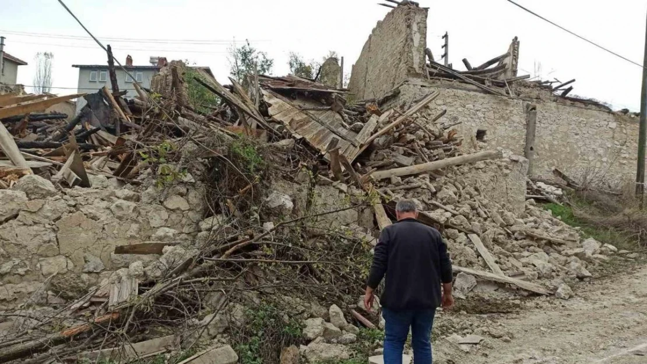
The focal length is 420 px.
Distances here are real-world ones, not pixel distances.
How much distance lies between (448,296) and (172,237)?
313 cm

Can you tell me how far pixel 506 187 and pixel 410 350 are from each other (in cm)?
543

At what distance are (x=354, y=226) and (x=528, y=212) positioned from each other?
4785mm

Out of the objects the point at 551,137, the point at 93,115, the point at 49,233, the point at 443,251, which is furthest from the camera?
the point at 551,137

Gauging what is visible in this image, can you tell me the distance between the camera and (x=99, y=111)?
740 centimetres

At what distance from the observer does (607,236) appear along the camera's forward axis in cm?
915

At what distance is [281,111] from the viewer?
26.0 feet

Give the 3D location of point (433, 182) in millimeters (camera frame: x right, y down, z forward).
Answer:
(2002, 0, 7535)

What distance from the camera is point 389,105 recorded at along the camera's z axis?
11703 millimetres

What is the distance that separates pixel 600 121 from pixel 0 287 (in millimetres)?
16006

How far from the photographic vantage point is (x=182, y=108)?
6.74 m

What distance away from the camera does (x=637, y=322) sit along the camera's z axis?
5.17 m

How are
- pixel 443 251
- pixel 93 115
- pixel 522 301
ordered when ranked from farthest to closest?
pixel 93 115
pixel 522 301
pixel 443 251

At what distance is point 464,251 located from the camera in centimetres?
641

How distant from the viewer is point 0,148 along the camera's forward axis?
17.5 feet

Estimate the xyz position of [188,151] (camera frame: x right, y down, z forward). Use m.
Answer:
(-1.74, -0.40, 5.36)

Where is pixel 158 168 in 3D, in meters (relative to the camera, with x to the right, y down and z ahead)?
(-2.07, -0.18, 5.20)

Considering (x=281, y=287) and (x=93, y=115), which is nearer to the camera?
(x=281, y=287)

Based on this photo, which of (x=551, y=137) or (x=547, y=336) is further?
(x=551, y=137)

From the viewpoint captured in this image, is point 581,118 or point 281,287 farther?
point 581,118

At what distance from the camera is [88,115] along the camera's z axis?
750 cm

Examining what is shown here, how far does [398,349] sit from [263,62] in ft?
64.6

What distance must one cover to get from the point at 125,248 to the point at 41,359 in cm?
131
